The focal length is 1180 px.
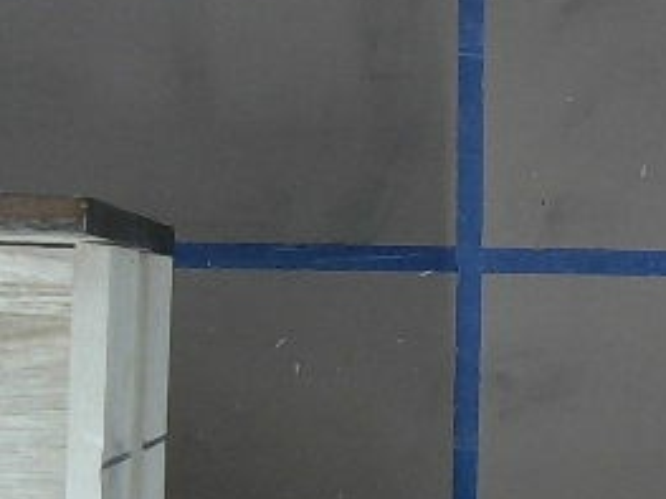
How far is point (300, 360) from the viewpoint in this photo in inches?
18.22

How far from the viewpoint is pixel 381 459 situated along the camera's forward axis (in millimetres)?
462

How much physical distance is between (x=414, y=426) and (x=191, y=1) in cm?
18.0

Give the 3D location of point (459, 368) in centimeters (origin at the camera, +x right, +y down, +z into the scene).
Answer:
(4.9, 4.6, 45.5)

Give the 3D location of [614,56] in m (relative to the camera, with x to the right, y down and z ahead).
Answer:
(0.105, -0.073, 0.439)

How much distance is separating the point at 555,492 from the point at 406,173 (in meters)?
0.14

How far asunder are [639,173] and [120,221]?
0.698 feet

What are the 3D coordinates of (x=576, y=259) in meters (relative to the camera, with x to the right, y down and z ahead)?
(0.093, 0.003, 0.447)

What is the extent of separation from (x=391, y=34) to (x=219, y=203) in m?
0.09

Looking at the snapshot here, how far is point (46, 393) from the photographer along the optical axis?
357mm

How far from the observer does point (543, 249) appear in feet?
1.47

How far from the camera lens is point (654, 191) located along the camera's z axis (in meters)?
0.44

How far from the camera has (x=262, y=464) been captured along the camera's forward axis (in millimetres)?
468

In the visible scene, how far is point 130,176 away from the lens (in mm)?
465

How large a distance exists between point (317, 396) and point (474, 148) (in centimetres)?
11.4

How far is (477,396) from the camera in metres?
0.46

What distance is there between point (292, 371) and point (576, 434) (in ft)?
0.37

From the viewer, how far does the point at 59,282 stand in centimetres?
35.5
